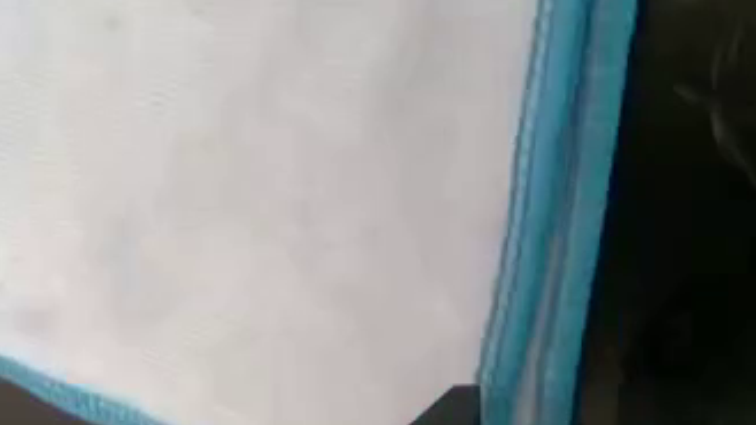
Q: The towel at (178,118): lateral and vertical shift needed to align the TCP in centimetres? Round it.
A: left 6 and up 4
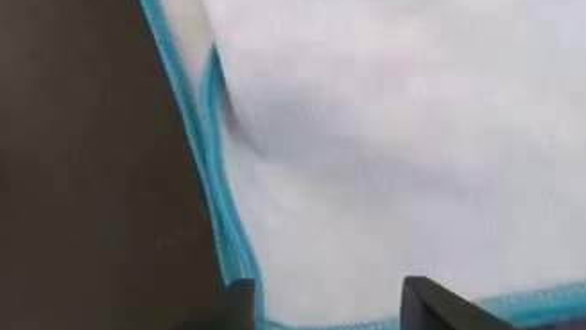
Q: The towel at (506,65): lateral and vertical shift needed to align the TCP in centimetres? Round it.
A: right 5 and up 4
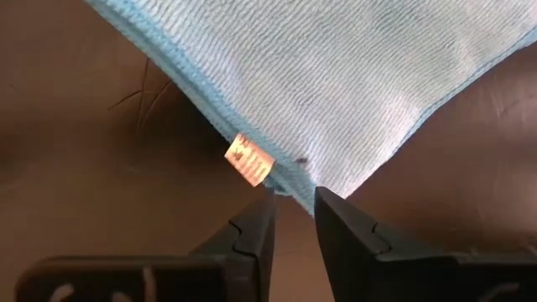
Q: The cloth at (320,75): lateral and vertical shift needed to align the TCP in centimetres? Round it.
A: right 1 and up 5
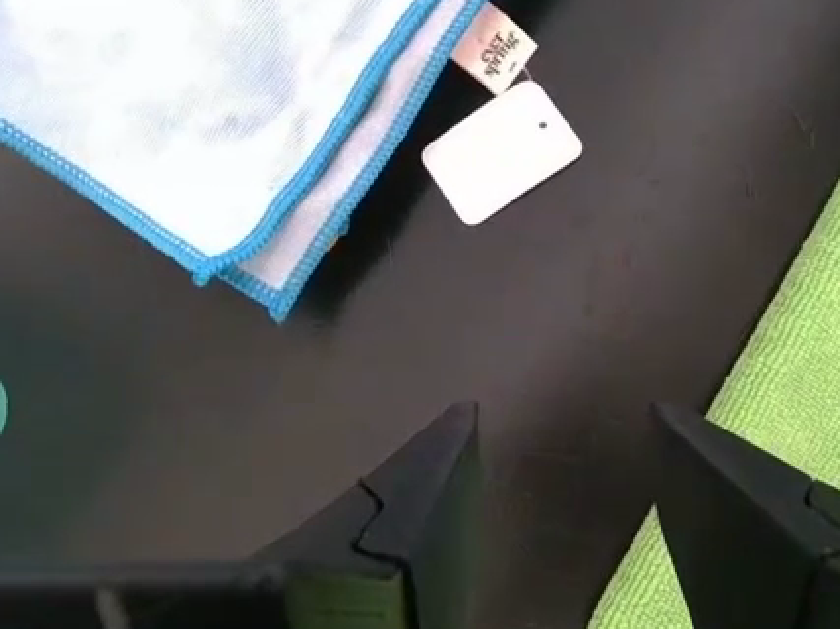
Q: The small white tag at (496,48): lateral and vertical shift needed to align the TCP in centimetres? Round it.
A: left 2 and up 7
